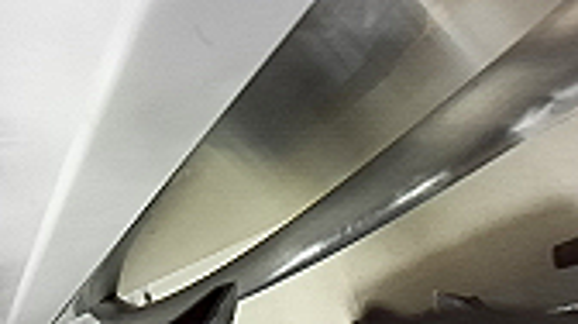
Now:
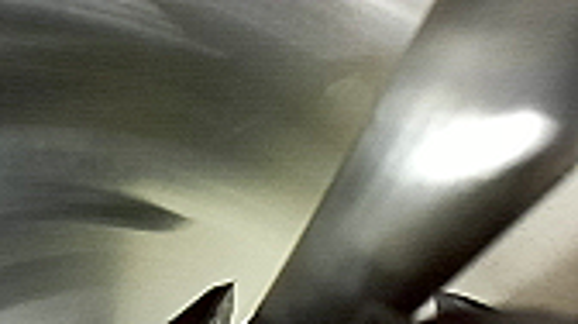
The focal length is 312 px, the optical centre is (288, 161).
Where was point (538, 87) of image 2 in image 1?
out of view
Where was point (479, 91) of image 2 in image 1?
out of view
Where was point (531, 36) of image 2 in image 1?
out of view
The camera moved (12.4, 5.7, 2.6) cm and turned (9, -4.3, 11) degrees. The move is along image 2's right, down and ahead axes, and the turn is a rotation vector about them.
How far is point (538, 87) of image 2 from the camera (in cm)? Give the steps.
In image 1: out of view, so can't triangulate
Estimated depth: about 7.5 cm
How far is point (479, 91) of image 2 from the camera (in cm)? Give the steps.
In image 1: out of view, so can't triangulate
Estimated depth: about 7.7 cm
